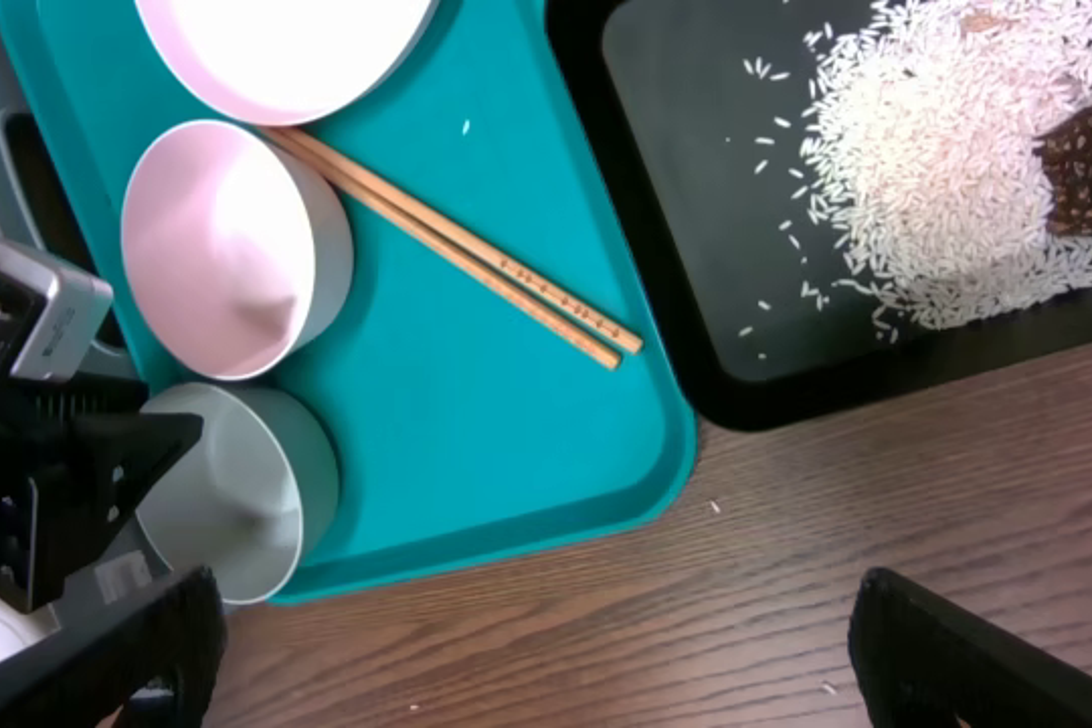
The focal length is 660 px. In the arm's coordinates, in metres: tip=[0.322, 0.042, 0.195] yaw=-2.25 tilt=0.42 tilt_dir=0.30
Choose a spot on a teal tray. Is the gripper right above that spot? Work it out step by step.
Teal tray: pixel (514, 451)
Going straight down, the gripper lands at: (697, 358)
Gap right in the picture ≈ -0.085 m
Gap up in the picture ≈ -0.054 m
Picture right, in the arm's axes = (cos(yaw), sin(yaw)) = (cos(-2.25), sin(-2.25)) = (-0.628, -0.778)
Picture up, in the arm's axes = (-sin(yaw), cos(yaw)) = (0.778, -0.628)
Move = gap right × picture right + gap up × picture up = -0.085 × (-0.628, -0.778) + (-0.054) × (0.778, -0.628) = (0.011, 0.100) m
Goal = tip + move = (0.322, 0.042) + (0.011, 0.100) = (0.333, 0.142) m
Length of the move = √(0.011² + 0.100²) = 0.101 m
Lined up (within 0.02 m)? 0.101 ≥ 0.02, so no
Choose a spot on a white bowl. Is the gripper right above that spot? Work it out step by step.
White bowl: pixel (237, 512)
Going straight down, the gripper lands at: (697, 358)
Gap right in the picture ≈ -0.260 m
Gap up in the picture ≈ -0.113 m
Picture right, in the arm's axes = (cos(yaw), sin(yaw)) = (cos(-2.25), sin(-2.25)) = (-0.628, -0.778)
Picture up, in the arm's axes = (-sin(yaw), cos(yaw)) = (0.778, -0.628)
Move = gap right × picture right + gap up × picture up = -0.260 × (-0.628, -0.778) + (-0.113) × (0.778, -0.628) = (0.075, 0.273) m
Goal = tip + move = (0.322, 0.042) + (0.075, 0.273) = (0.397, 0.315) m
Length of the move = √(0.075² + 0.273²) = 0.283 m
Lined up (within 0.02 m)? 0.283 ≥ 0.02, so no
